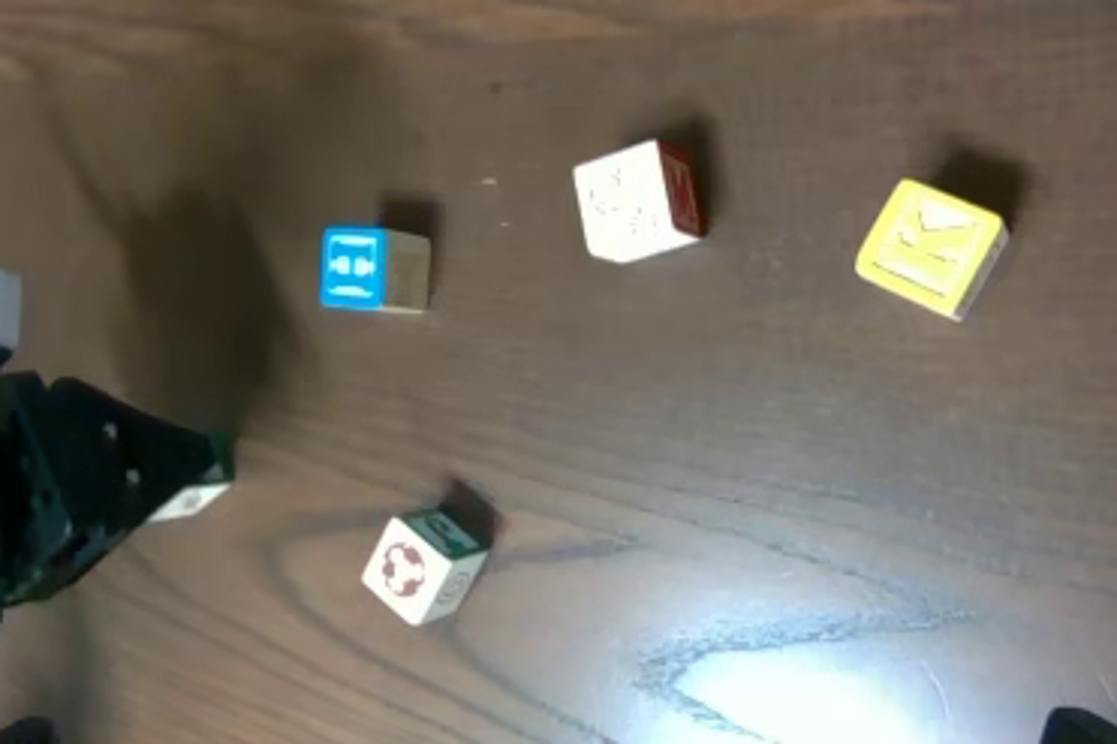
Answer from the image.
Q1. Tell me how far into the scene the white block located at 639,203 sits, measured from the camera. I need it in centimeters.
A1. Estimated at 31.2 centimeters.

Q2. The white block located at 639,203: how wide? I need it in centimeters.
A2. It's about 4.0 centimeters across.

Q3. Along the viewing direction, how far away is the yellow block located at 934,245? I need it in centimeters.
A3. Roughly 26.9 centimeters.

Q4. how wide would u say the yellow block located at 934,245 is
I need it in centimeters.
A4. Something like 3.2 centimeters.

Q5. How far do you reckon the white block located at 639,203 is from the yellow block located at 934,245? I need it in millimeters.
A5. Straight line: 91 millimeters.

